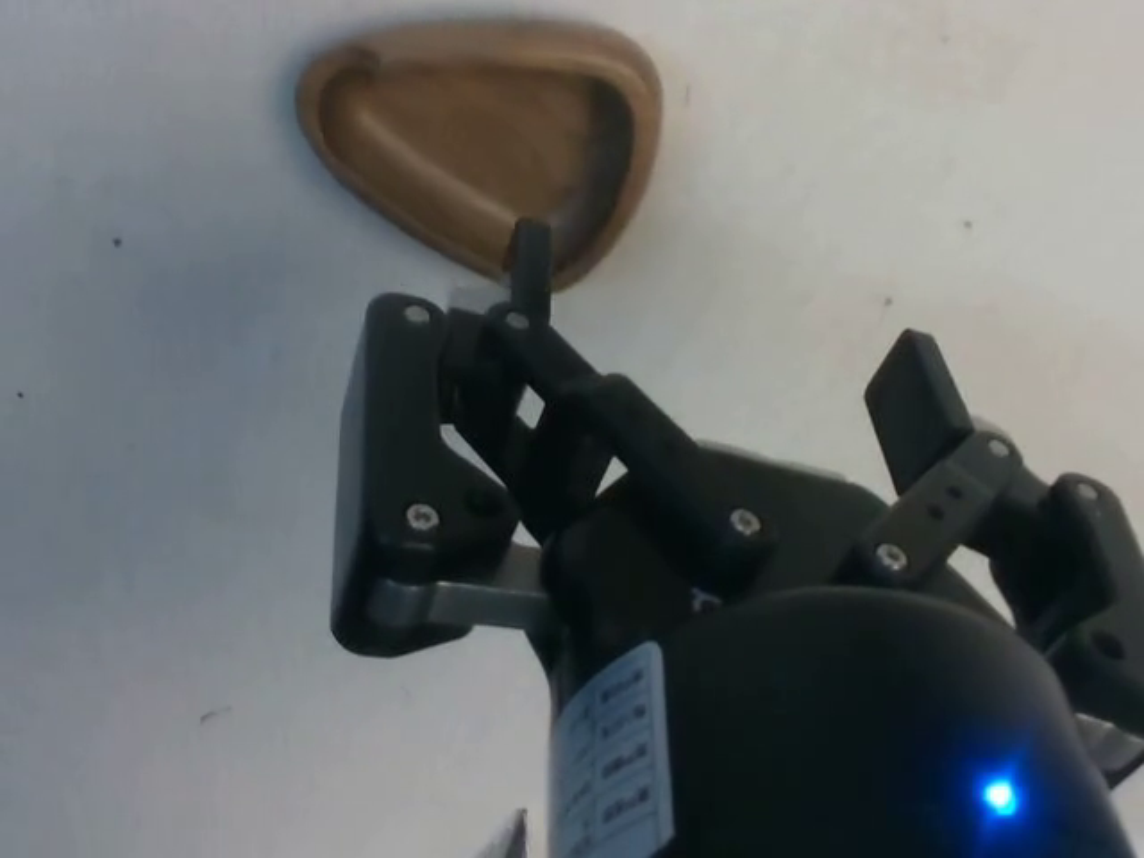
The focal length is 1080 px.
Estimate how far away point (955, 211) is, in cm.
34.5
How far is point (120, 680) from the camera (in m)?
0.437
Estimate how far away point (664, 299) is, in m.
0.354
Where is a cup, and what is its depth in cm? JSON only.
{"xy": [485, 138], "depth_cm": 31.1}
